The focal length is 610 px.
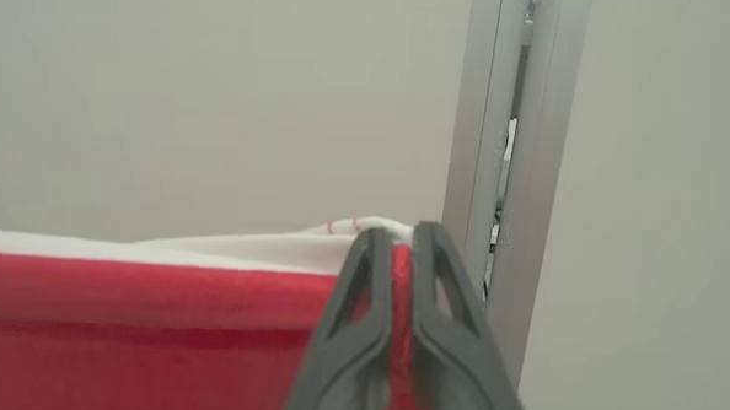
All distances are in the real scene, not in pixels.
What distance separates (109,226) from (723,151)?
0.448 metres

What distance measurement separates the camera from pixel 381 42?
412mm

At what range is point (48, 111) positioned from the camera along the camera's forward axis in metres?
0.500

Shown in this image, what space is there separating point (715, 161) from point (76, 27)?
1.550 ft

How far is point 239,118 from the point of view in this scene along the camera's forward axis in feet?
1.478

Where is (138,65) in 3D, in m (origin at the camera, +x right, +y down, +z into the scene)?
(-0.174, -0.108, 0.469)

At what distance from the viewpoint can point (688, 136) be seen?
1.184 ft

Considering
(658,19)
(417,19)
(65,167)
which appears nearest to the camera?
(658,19)

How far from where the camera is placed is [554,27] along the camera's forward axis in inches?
15.08

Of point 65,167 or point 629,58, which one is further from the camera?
point 65,167

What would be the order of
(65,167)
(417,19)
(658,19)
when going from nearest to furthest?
(658,19), (417,19), (65,167)

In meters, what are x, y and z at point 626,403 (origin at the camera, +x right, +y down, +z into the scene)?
(0.174, 0.132, 0.395)

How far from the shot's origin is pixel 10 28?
1.639ft

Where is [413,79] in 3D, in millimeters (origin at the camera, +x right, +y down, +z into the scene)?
(33, -86, 408)

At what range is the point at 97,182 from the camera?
1.621 feet

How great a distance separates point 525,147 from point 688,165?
0.330 ft

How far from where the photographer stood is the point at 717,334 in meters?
0.371

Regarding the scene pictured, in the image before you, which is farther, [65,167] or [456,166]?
[65,167]

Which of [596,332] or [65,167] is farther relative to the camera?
[65,167]

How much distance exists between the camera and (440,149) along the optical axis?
409 millimetres

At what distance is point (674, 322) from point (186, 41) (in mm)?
394

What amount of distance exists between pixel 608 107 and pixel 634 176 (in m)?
0.047

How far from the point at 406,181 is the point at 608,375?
18.8 centimetres
